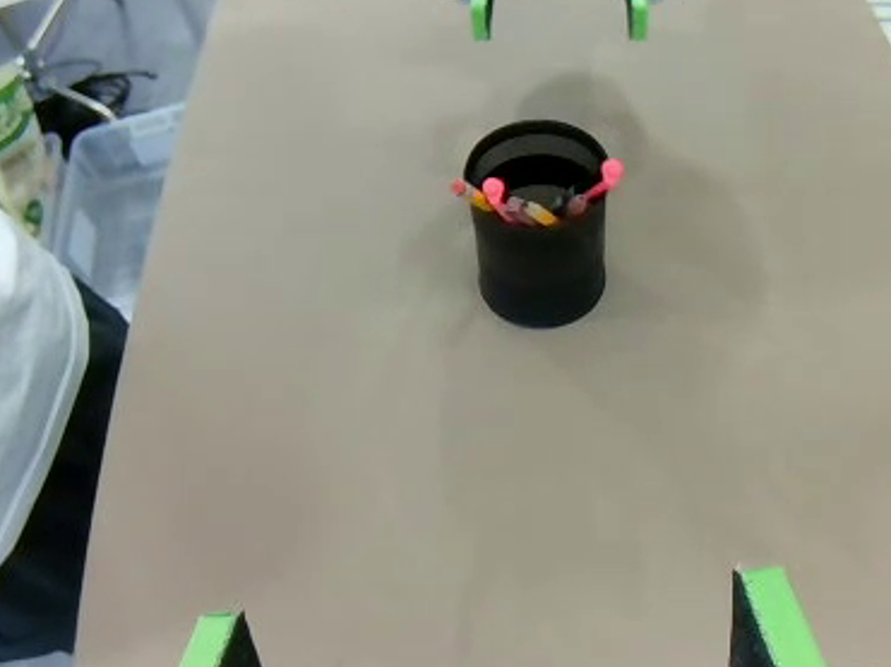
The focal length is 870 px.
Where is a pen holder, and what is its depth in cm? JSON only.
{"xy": [541, 272], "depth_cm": 49.1}
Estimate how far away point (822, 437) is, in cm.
48.6
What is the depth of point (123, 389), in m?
0.546
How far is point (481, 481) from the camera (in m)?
0.493
